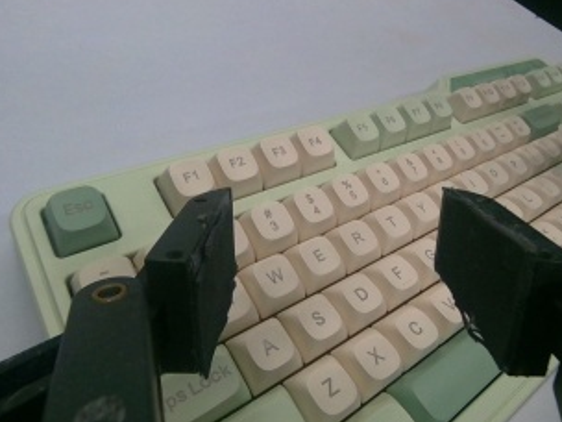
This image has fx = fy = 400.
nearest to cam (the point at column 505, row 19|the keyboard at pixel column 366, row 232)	the keyboard at pixel column 366, row 232
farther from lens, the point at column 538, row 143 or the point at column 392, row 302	the point at column 538, row 143
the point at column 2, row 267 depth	15 cm
